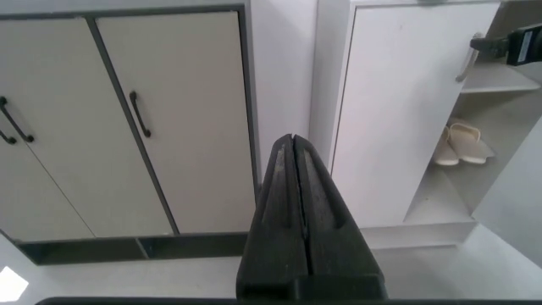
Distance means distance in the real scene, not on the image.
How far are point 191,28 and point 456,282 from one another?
95.5 cm

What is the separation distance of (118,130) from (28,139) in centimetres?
18.4

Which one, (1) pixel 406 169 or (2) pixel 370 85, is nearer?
(2) pixel 370 85

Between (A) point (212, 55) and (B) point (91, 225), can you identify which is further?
(B) point (91, 225)

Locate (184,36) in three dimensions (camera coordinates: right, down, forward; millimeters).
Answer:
(-134, -191, 433)

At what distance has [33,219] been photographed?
27.73 inches

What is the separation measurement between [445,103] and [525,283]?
672mm

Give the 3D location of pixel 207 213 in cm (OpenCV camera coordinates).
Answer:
(-15.9, 14.2, 70.9)

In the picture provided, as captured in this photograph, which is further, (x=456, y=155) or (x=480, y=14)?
(x=456, y=155)

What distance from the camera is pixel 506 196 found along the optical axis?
2.207 feet

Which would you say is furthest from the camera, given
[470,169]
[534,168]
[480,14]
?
[470,169]

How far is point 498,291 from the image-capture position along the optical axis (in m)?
0.779

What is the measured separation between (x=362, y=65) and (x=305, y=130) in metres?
0.407

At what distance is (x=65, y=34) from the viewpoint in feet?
1.397

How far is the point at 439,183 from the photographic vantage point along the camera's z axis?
2.885 ft

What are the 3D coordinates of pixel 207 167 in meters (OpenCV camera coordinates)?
(-0.134, 0.021, 0.607)

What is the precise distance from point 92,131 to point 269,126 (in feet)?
1.558

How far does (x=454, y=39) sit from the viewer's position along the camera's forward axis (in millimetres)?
461

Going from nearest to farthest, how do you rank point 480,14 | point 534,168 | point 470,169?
point 480,14, point 534,168, point 470,169

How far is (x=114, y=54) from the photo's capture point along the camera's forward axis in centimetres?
44.8

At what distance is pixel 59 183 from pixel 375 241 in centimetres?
88.6

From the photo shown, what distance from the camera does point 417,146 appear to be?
604 mm

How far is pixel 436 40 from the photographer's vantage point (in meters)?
0.460
